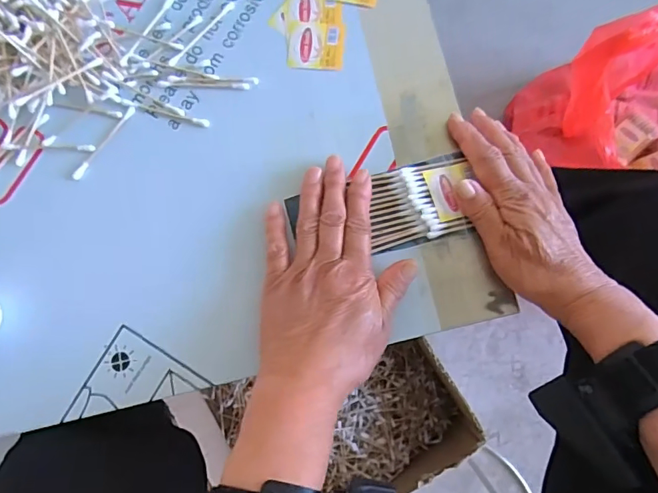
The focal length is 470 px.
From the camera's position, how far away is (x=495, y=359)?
2.570ft

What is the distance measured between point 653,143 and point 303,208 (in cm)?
58.8

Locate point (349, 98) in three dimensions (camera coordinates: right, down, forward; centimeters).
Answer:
(1.6, -11.7, 37.4)

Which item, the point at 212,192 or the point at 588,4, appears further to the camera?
the point at 588,4

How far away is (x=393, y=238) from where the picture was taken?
1.155 ft

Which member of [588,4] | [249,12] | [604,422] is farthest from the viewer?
[588,4]

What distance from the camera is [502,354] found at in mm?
785

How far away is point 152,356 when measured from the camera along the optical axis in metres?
0.353

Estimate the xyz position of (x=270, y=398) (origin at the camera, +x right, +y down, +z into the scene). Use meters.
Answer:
(-0.034, 0.089, 0.279)

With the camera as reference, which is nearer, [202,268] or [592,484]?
[592,484]

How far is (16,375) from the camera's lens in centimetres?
36.3

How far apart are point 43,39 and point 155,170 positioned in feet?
0.427

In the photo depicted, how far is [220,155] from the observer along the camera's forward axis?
1.214 feet

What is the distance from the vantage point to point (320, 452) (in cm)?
27.3

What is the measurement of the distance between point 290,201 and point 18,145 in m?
0.223

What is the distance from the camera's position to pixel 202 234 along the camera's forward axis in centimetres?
36.2

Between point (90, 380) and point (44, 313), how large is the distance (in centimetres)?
6.3

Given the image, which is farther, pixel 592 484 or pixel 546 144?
pixel 546 144

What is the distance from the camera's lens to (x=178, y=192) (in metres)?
0.366

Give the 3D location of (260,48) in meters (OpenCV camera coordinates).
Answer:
(-0.055, -0.159, 0.383)

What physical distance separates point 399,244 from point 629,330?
0.154m

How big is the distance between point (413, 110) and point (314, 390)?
0.222 metres

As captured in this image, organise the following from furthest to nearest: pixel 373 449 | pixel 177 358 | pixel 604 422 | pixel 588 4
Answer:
1. pixel 588 4
2. pixel 373 449
3. pixel 177 358
4. pixel 604 422
